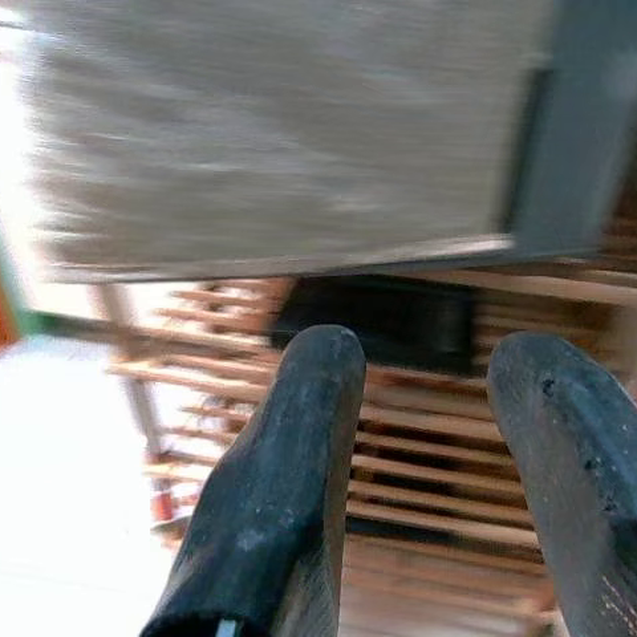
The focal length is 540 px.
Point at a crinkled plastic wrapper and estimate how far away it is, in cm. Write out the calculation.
Pixel: (219, 138)
Edge pixels: (33, 140), (514, 140)
Span in pixels = 514 - 33 = 481 px
Physical span ≈ 33.4 cm
Depth = focal length · physical span / span in pixels = 540 · 33.4 / 481 = 37.5 cm
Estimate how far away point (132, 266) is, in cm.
40.9
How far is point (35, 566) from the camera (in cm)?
85.1
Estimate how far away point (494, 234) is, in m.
0.42
